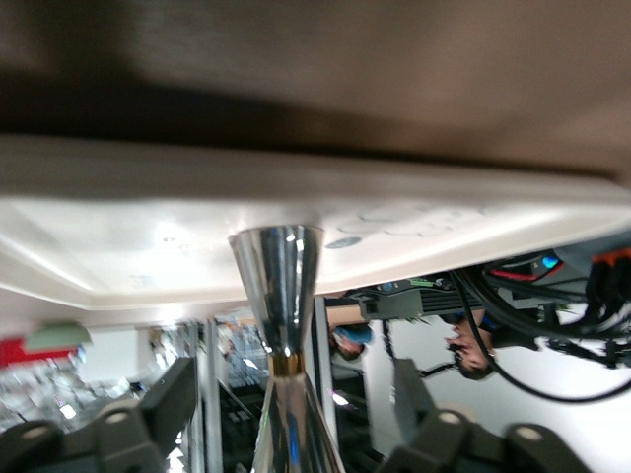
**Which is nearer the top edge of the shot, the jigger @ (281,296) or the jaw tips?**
the jigger @ (281,296)

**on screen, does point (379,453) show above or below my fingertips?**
below

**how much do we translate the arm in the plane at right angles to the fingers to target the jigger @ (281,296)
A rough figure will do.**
0 cm left / 4 cm up

